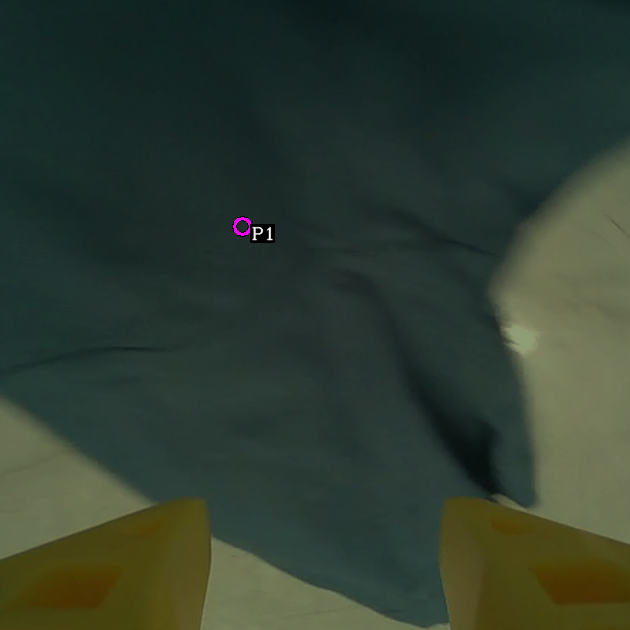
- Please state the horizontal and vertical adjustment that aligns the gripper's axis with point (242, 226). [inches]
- 0.8 inches to the left; 1.1 inches up
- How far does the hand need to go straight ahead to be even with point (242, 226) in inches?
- 2.9 inches
